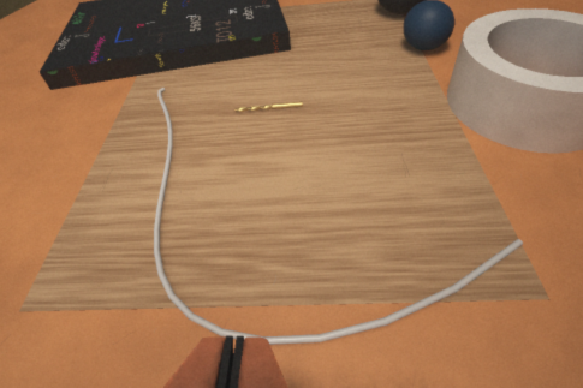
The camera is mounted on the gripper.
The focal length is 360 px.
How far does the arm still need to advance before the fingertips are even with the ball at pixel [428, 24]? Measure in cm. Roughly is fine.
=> Still 25 centimeters.
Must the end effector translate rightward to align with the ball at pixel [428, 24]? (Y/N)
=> Y
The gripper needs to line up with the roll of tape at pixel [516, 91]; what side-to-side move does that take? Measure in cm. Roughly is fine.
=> About 16 centimeters right, I think.
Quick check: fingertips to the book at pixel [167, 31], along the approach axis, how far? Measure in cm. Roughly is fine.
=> Roughly 31 centimeters ahead of the tips.
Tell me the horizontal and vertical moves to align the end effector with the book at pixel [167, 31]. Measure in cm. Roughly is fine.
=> 10 centimeters left and 10 centimeters up to line up with the book at pixel [167, 31].
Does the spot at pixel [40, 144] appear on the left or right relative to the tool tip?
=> I'm going with left.
